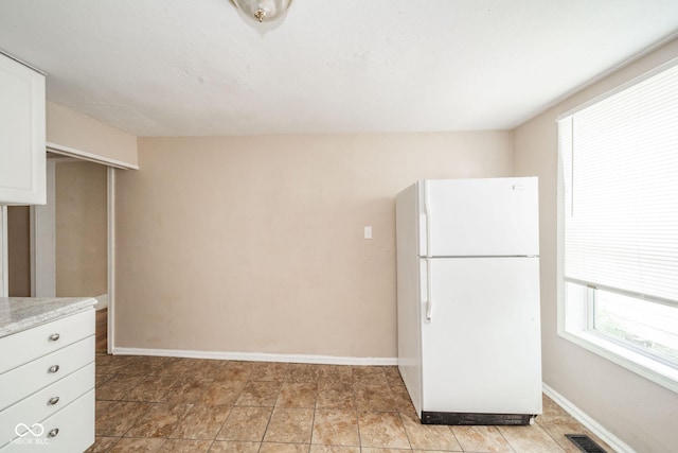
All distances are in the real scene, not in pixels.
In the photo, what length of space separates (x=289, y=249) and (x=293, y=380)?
1.18m

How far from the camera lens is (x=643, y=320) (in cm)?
154

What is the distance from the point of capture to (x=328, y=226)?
8.55 ft

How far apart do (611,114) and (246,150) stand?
2.86 m

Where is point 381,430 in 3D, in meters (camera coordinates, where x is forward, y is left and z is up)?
(1.73, -0.29, -1.36)

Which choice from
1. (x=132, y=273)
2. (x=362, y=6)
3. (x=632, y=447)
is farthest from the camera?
(x=132, y=273)

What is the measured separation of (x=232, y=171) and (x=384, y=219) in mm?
1628

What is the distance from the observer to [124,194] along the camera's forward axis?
2.73 m

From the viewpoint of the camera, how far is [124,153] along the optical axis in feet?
8.38

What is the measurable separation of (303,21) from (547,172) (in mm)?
2132

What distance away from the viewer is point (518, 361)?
5.62 feet

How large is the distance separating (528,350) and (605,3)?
187 cm

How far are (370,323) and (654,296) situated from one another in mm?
1916

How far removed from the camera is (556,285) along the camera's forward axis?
6.67 ft

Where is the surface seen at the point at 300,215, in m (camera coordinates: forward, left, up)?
(2.62, 0.39, 0.11)

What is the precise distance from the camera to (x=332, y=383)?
2252 millimetres

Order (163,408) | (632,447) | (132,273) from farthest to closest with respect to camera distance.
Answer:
(132,273) > (163,408) > (632,447)

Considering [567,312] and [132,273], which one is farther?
[132,273]

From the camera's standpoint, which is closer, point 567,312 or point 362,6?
point 362,6

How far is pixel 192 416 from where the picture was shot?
6.05 feet

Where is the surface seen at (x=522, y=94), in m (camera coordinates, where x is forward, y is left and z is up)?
(1.87, -1.33, 0.95)

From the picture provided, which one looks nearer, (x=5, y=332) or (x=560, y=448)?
(x=5, y=332)

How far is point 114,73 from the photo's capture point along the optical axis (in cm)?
159
